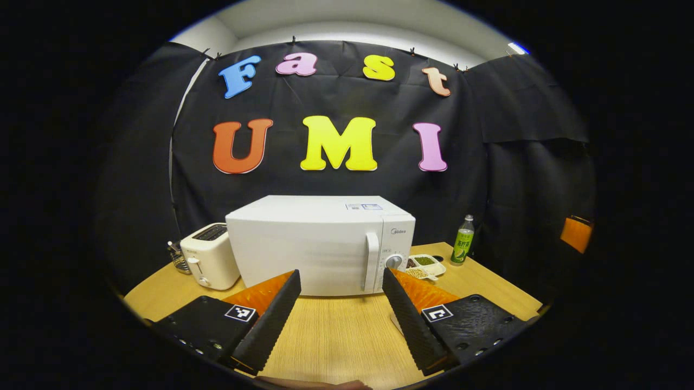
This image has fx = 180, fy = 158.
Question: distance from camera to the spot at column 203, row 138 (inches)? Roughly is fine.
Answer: About 23 inches.

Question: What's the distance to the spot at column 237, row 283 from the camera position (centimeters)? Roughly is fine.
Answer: It's roughly 36 centimeters from the lens.

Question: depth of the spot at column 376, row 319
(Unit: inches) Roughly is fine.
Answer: The spot at column 376, row 319 sits about 11 inches away.

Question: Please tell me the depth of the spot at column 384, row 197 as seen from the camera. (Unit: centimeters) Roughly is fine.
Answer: Roughly 73 centimeters from the viewpoint.

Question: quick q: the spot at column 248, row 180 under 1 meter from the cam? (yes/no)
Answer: yes

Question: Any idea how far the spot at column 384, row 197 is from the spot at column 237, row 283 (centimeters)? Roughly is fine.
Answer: I'd say 65 centimeters.

